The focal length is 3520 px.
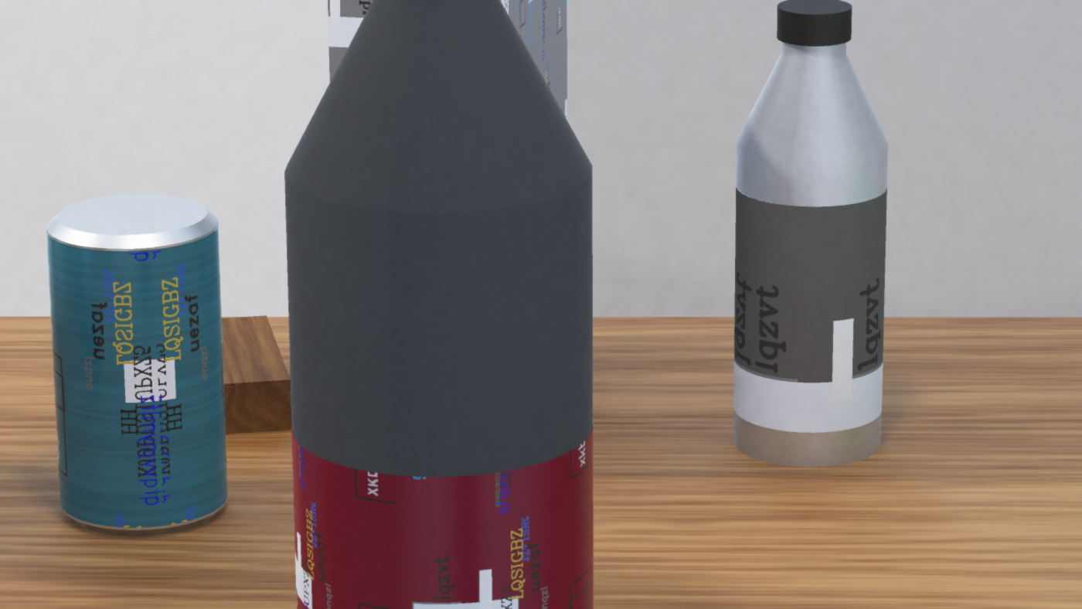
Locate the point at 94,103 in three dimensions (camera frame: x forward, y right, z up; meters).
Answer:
(2.480, -0.314, 0.141)

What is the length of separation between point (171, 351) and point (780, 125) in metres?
0.260

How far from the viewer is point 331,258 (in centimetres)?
98.0

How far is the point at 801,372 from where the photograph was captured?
4.685 feet

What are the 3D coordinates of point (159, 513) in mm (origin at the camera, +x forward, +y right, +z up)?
(1365, -148, -81)

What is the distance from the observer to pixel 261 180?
98.20 inches

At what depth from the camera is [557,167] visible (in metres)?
0.983

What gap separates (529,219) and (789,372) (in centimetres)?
47.0

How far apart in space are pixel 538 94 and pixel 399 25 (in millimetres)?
44

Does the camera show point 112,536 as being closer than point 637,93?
Yes

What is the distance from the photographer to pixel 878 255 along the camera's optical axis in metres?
1.428

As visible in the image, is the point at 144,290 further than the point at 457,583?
Yes

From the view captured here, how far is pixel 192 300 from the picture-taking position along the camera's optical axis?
1.349 metres

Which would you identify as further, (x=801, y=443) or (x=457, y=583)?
(x=801, y=443)

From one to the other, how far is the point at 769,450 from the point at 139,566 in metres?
0.270

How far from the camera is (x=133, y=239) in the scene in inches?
52.50

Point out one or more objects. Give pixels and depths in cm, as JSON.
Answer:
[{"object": "can", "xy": [137, 363], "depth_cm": 134.6}]

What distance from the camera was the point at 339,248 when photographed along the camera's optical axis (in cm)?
97.7
